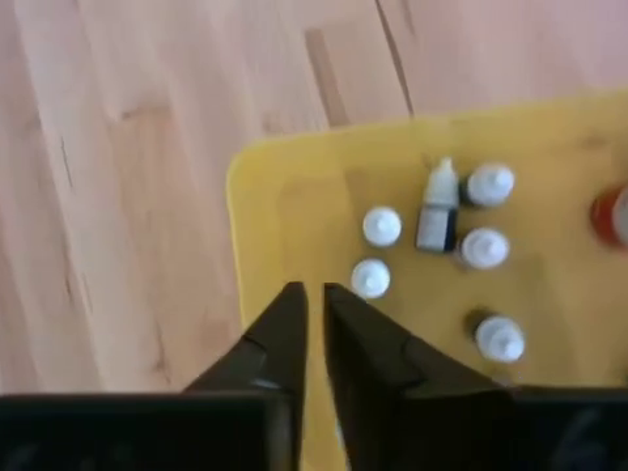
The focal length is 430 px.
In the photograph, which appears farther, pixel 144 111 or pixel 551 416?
pixel 144 111

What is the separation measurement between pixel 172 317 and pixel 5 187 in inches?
5.67

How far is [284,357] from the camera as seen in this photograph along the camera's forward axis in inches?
2.67

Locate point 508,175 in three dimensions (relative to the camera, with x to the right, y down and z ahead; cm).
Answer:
(8.4, -2.6, 19.3)

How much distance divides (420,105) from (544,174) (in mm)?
73

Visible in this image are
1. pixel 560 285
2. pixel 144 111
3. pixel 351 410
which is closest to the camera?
pixel 351 410

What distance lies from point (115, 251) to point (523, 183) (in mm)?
236

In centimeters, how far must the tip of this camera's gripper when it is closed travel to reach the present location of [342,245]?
13.1

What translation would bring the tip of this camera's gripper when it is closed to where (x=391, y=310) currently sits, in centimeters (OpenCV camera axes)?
(4.0, 2.3, 12.6)

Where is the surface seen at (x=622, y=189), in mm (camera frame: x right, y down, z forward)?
(142, -22, 207)

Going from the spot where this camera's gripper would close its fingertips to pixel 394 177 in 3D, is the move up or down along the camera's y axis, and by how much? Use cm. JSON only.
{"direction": "up", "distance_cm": 5.0}

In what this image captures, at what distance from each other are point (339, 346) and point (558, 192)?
0.613 feet

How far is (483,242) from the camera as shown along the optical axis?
19.4cm

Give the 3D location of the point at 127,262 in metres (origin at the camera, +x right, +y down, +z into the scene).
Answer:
(-0.115, 0.017, 0.254)

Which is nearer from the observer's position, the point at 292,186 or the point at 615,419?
the point at 615,419

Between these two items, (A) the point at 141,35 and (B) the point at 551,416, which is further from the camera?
(A) the point at 141,35

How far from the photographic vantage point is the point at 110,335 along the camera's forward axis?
10.01 inches

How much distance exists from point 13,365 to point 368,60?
0.956 ft

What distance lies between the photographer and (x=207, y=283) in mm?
248

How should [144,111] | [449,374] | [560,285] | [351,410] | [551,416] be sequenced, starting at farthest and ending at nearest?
1. [144,111]
2. [560,285]
3. [351,410]
4. [449,374]
5. [551,416]

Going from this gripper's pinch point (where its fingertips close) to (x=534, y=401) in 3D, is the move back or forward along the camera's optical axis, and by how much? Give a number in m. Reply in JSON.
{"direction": "back", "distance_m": 0.071}

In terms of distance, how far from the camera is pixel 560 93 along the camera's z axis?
0.23m

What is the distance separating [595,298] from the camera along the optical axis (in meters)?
0.23

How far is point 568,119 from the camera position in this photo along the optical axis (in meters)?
0.23

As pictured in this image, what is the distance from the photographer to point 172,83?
0.25 metres

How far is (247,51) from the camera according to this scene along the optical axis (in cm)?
24.7

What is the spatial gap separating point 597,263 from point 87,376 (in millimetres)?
296
